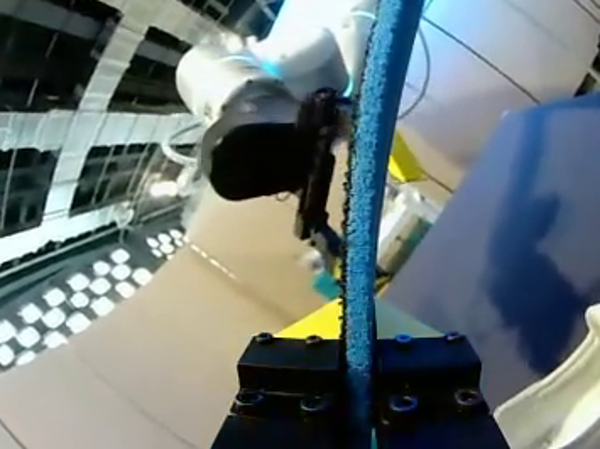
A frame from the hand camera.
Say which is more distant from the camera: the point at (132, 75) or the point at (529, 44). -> the point at (132, 75)
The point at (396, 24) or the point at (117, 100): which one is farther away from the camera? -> the point at (117, 100)
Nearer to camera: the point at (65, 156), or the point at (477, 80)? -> the point at (477, 80)
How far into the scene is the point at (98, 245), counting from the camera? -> 6.20 m
